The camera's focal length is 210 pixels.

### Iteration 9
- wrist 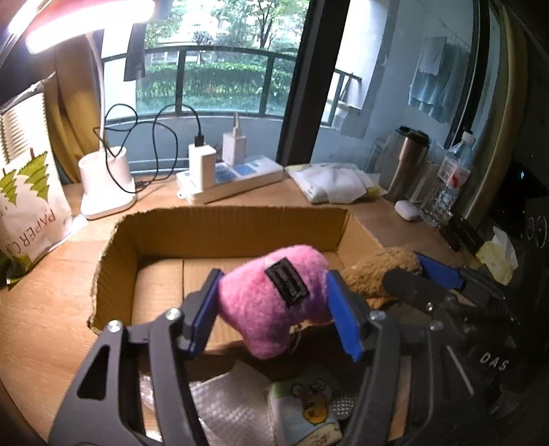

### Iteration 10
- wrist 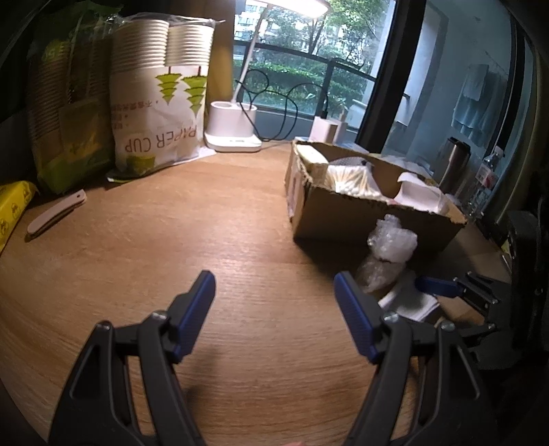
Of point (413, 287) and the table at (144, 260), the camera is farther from point (413, 287).
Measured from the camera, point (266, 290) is 0.164 m away.
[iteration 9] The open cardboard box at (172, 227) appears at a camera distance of 0.198 m.
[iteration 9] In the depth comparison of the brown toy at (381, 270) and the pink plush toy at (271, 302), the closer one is the pink plush toy.
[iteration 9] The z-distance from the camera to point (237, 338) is 0.167 m.
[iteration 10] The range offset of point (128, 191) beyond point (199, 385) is 0.118 m.
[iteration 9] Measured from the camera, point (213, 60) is 0.345 m away.
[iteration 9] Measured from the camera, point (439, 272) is 0.132 m away.
